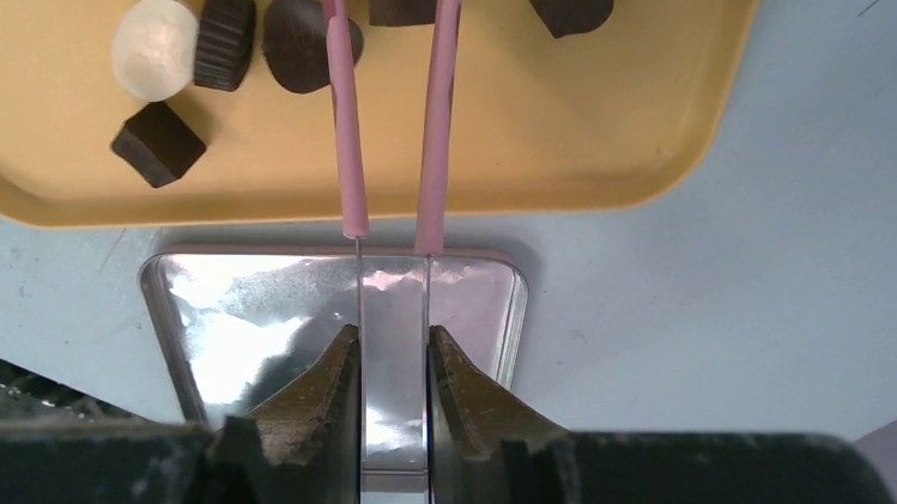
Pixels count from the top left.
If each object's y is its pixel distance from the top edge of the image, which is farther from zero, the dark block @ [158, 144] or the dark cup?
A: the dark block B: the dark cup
A
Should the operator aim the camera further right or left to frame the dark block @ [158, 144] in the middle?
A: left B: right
A
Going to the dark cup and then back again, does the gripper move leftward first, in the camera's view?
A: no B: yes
B
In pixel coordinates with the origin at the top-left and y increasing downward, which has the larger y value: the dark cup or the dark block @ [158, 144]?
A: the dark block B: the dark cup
A
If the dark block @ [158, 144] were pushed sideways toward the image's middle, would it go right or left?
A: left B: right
B
